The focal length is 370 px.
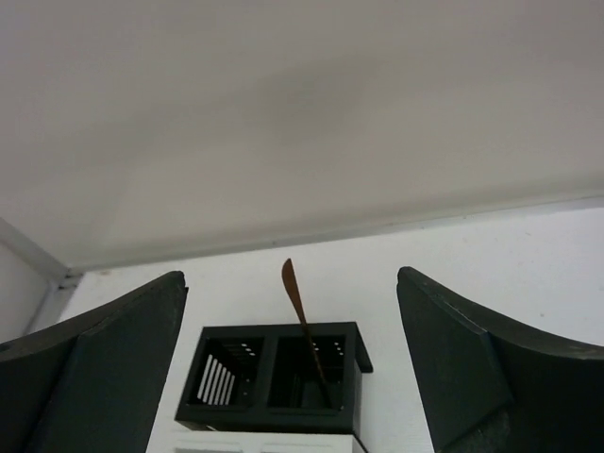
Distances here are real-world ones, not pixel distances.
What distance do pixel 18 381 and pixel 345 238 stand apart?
0.610 metres

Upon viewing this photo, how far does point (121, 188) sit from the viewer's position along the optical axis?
0.645 metres

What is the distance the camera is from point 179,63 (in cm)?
46.6

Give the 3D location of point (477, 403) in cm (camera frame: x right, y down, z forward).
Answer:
(3.8, 3.8, 8.1)

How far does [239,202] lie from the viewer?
25.79 inches

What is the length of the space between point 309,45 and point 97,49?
0.865ft

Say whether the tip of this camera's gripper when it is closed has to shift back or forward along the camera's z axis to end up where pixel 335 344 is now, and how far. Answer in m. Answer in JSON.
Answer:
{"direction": "forward", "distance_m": 0.254}

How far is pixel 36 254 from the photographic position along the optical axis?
80.1 cm

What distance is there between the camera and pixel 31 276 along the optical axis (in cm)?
80.4

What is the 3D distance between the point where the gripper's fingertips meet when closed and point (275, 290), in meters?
0.481

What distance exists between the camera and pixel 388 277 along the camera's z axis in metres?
0.573

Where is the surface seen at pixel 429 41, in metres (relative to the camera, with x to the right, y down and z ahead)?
(0.145, -0.217, 0.426)

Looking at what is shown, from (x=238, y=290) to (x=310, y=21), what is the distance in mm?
425

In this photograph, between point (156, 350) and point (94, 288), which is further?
point (94, 288)

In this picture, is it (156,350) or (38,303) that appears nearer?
(156,350)

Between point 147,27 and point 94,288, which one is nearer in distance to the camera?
point 147,27

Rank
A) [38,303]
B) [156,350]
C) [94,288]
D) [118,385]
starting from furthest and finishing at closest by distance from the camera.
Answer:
[38,303]
[94,288]
[156,350]
[118,385]

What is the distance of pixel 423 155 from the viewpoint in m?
0.553

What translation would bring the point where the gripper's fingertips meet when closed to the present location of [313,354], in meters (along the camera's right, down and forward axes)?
(0.016, 0.119, 0.262)

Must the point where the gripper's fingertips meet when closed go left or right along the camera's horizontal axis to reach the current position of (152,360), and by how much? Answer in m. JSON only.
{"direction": "left", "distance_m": 0.042}

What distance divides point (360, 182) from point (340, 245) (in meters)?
0.115

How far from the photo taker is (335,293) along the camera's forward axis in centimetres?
58.3

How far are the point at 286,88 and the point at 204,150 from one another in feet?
0.553

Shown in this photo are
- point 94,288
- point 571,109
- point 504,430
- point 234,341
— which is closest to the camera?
point 504,430

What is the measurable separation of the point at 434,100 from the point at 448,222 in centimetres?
21.8

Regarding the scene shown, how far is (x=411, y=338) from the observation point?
13.0 centimetres

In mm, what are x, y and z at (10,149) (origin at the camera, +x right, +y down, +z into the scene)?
(-471, -128, 593)
